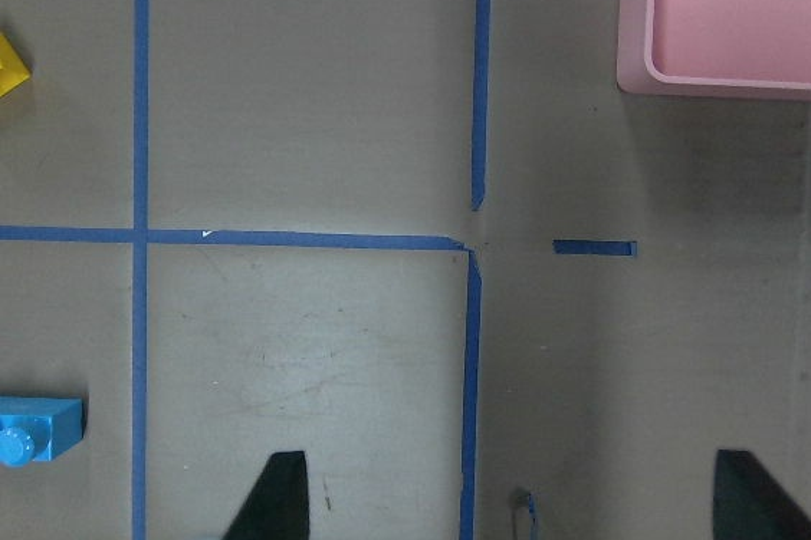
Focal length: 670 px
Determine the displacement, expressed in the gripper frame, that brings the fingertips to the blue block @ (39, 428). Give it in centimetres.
left 29.6 / down 11.0 / forward 27.2
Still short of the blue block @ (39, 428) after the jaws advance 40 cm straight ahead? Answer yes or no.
No.
